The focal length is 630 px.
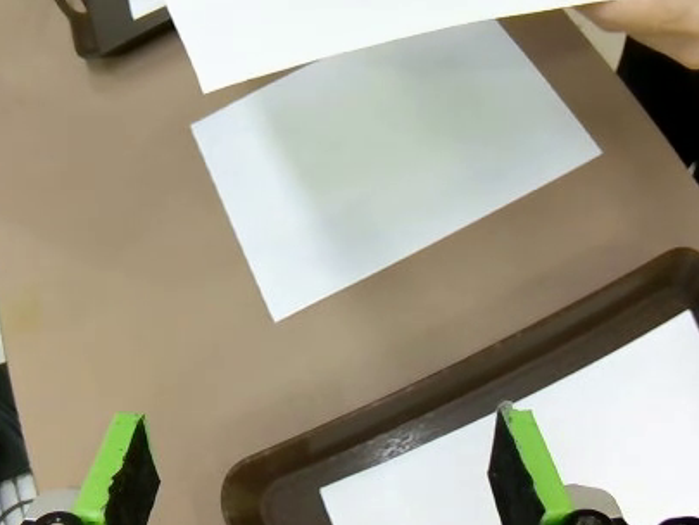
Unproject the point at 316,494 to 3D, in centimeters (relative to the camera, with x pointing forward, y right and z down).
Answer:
(41.6, -2.2, 16.3)

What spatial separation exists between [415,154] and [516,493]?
1.344ft

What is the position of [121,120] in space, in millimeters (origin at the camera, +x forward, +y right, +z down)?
(564, -220, -137)

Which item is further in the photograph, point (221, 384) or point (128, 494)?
point (221, 384)

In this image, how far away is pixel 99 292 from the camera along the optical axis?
1.652ft

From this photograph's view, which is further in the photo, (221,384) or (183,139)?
(183,139)

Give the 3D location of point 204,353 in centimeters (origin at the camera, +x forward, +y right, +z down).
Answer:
(47.1, -11.2, 7.1)

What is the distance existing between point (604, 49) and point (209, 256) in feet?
4.82

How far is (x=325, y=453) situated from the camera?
420 millimetres

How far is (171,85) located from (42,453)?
14.20 inches

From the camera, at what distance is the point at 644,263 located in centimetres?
44.1

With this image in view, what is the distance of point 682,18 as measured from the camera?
0.938 ft

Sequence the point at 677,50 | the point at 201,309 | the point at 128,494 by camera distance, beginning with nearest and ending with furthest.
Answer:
the point at 128,494
the point at 677,50
the point at 201,309

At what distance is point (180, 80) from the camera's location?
22.39 inches

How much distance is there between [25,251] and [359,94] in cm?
34.4

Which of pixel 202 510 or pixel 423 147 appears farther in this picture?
pixel 423 147

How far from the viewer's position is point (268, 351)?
0.47m

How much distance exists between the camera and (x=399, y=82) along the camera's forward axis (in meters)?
0.53

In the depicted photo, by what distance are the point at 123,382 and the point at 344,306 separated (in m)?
0.19

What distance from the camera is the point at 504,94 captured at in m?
0.51

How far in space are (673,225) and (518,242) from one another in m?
0.13

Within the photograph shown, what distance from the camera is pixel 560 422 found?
0.41 meters

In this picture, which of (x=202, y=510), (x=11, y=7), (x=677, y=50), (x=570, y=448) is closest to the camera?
(x=677, y=50)
